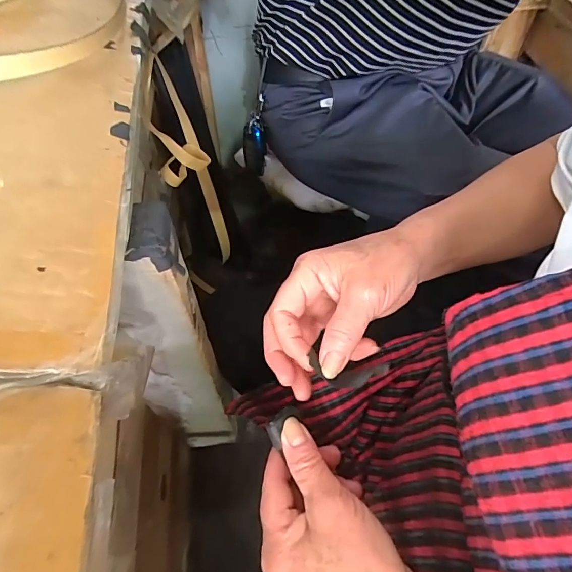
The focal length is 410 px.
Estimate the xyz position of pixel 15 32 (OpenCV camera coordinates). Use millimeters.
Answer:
(-219, -206, 305)

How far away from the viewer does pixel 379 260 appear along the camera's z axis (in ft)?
0.836

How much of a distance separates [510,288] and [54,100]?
0.991 feet

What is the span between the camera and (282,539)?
236 millimetres

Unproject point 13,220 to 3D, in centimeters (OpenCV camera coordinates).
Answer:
(-14.5, -3.6, 21.2)

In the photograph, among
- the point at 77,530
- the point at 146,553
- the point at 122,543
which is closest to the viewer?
the point at 77,530

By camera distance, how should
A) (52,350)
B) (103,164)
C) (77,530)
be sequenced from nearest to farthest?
1. (77,530)
2. (52,350)
3. (103,164)

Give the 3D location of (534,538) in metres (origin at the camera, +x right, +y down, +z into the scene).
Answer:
(0.097, 0.097, 0.172)

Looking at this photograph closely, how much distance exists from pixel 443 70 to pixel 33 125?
1.652ft

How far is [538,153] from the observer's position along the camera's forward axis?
0.323m

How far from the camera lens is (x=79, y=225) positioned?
8.71 inches

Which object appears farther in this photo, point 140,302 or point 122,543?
point 122,543

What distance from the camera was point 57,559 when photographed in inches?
6.68

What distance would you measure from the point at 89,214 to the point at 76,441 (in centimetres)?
11.6

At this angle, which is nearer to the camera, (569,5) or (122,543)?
(122,543)

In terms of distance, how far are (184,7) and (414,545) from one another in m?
0.677

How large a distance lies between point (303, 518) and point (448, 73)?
1.812ft

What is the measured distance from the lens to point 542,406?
0.176 metres

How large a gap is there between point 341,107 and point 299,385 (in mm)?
369

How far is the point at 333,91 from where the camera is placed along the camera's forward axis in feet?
1.578

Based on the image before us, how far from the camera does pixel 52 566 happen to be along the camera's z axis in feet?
0.551

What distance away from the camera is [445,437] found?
0.314 metres

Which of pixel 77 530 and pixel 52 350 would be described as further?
pixel 52 350
